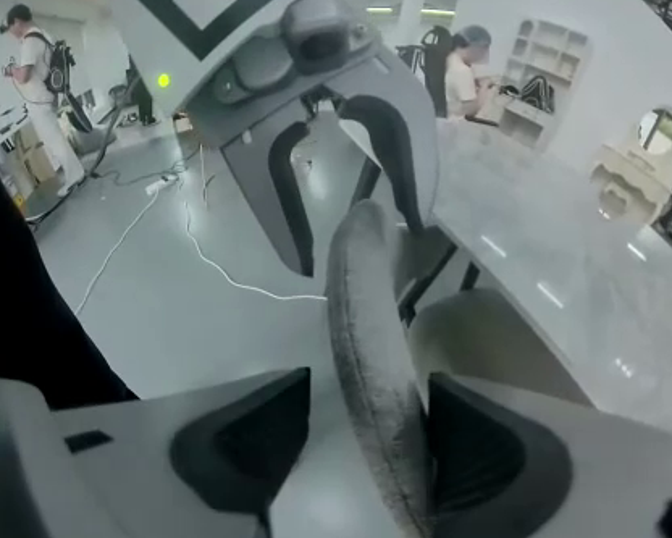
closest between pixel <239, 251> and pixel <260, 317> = Pixel <260, 317>
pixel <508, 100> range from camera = 2.34 m
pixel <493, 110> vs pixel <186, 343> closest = Pixel <186, 343>
